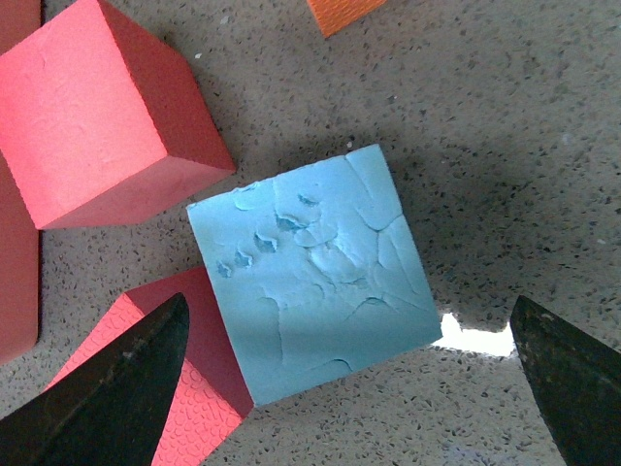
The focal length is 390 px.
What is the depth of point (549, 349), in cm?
8.5
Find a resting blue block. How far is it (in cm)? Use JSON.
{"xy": [309, 252], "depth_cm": 10.6}
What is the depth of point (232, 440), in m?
0.185
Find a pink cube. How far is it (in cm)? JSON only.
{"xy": [111, 138], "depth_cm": 12.3}
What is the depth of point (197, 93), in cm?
17.1
